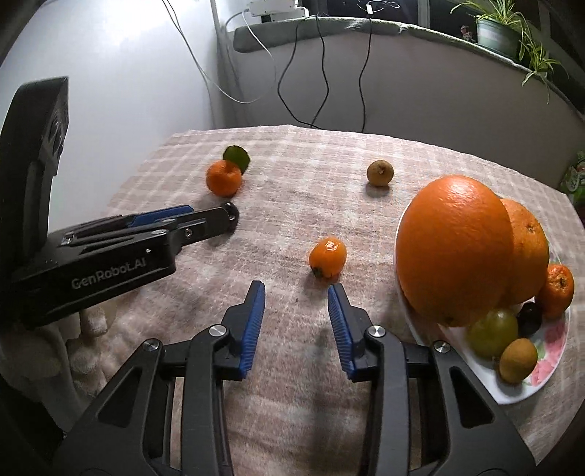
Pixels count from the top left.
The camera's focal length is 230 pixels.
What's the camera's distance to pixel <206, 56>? 41.2 centimeters
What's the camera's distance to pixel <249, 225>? 19.5 centimeters
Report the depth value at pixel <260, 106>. 55.5 centimeters
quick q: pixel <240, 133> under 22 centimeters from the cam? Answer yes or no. no
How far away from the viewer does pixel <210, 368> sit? 5.7 centimeters
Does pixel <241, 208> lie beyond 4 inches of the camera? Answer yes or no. yes
